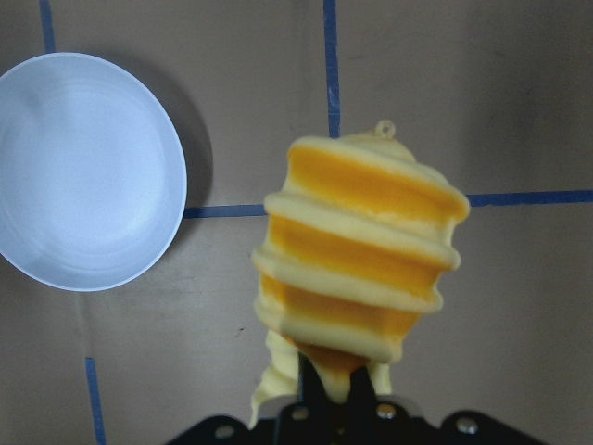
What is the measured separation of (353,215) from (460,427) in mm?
67

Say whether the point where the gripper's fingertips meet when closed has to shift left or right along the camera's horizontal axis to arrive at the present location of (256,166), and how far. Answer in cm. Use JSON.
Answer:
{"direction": "left", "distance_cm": 4.8}

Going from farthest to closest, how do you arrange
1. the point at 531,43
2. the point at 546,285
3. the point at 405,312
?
the point at 546,285, the point at 531,43, the point at 405,312

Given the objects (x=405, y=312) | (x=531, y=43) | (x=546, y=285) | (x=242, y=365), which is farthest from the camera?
(x=242, y=365)

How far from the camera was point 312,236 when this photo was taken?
141 mm

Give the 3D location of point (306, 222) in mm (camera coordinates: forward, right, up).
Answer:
(140, 3, 0)

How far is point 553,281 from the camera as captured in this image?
35.7 centimetres

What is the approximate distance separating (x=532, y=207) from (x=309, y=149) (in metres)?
0.28

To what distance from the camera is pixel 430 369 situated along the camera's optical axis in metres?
0.38

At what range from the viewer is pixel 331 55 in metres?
0.35

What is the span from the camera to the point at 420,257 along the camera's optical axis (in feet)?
0.46

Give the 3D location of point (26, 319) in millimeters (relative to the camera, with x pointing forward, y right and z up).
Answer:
(418, -265, -94)

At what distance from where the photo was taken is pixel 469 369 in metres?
0.38

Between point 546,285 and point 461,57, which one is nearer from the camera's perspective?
point 461,57

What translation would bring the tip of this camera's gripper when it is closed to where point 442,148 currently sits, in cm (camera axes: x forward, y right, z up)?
(18.9, 10.5, 11.7)

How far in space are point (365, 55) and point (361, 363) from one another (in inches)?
10.69

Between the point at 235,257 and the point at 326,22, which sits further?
the point at 235,257

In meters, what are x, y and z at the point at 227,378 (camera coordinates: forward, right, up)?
(0.404, -0.066, -0.146)

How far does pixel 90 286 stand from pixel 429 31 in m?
0.35

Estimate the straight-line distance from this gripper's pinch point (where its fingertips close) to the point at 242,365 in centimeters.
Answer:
25.9

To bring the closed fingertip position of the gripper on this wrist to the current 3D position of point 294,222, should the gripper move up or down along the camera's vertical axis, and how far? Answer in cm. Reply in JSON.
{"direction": "up", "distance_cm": 5.8}

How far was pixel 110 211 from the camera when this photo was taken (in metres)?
0.39

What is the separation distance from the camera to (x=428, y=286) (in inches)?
5.75

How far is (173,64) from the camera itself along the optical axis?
36.2cm

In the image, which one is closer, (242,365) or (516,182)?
(516,182)

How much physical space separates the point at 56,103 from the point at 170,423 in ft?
1.03

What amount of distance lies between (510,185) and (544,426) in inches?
8.57
